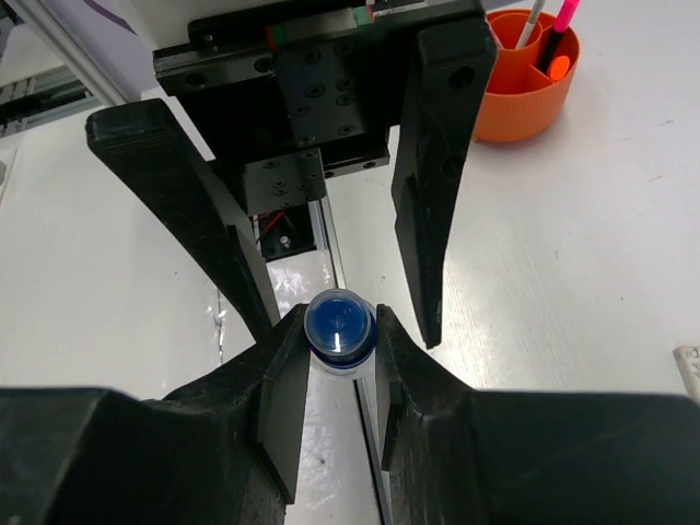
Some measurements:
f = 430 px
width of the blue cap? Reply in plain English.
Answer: Close to 0.018 m.
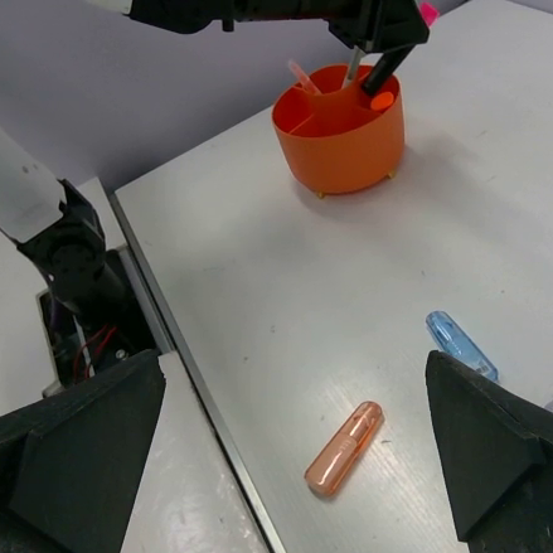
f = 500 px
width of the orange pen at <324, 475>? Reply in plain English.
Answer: Close to 0.024 m.
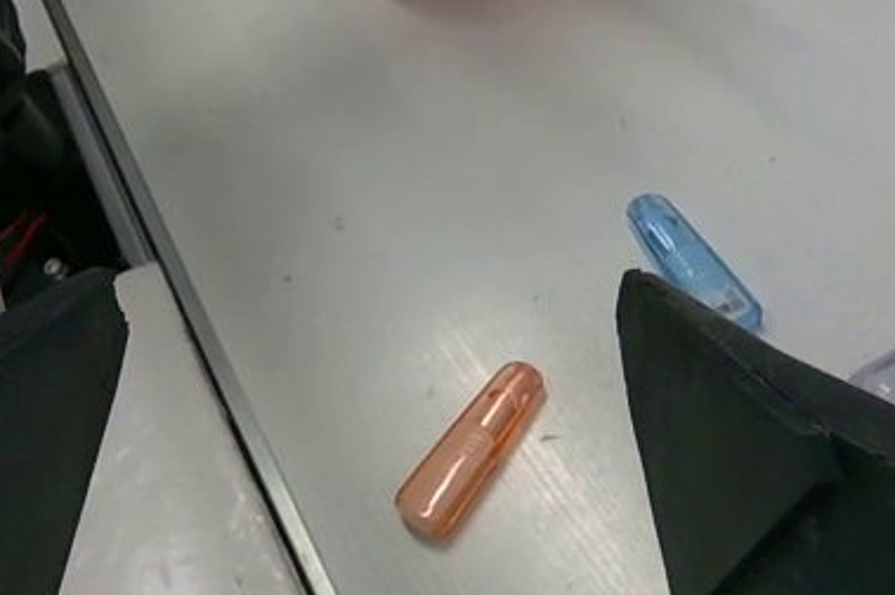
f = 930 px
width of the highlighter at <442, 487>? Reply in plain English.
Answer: Close to 0.025 m.
